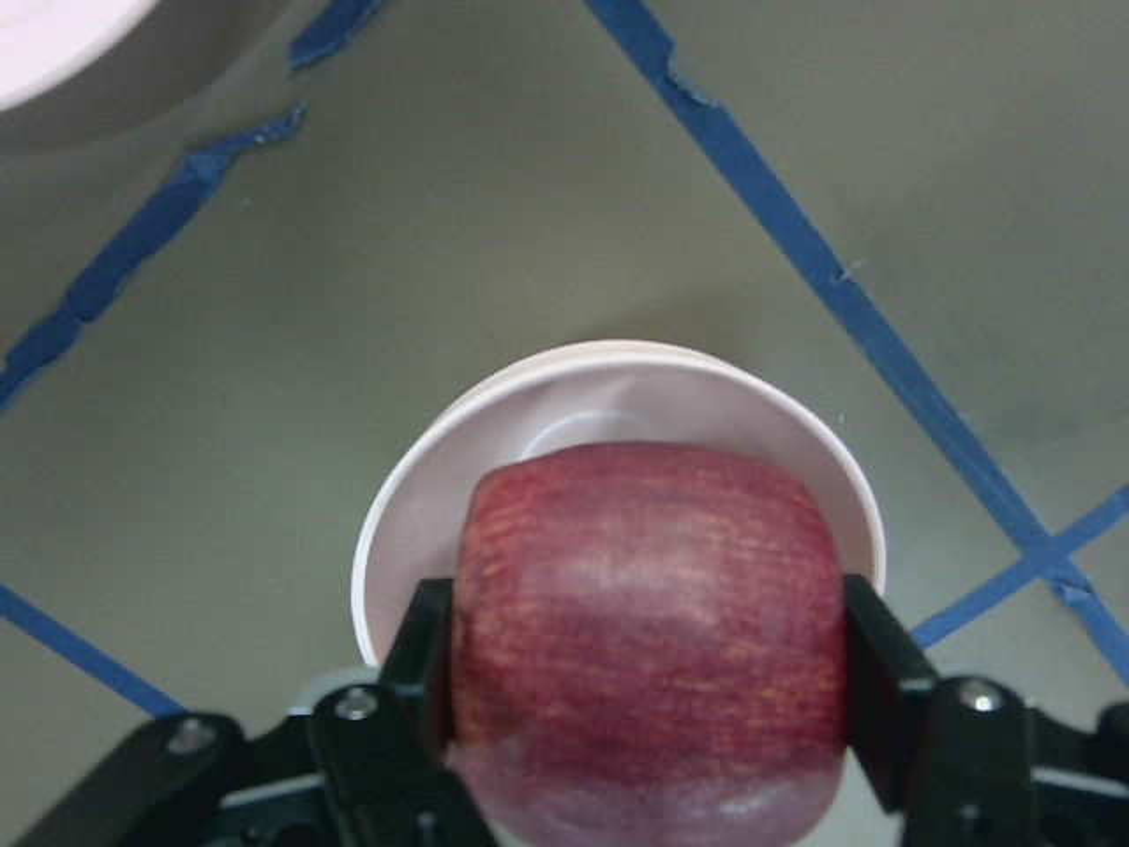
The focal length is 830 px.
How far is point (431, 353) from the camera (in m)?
0.22
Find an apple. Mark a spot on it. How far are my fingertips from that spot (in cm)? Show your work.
Where the fingertips would meet: pixel (638, 620), depth ≈ 15.9 cm
Apple: pixel (648, 636), depth ≈ 12.7 cm
Forward = object depth − fingertip depth = 12.7 − 15.9 = -3.2 cm
Right of the fingertips ≈ -0.1 cm
Down from the fingertips ≈ -0.5 cm
Distance = √(forward² + right² + down²) = √((-3.2)² + (-0.1)² + (-0.5)²) = 3.2 cm
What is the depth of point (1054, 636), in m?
0.27
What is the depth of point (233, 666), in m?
0.26
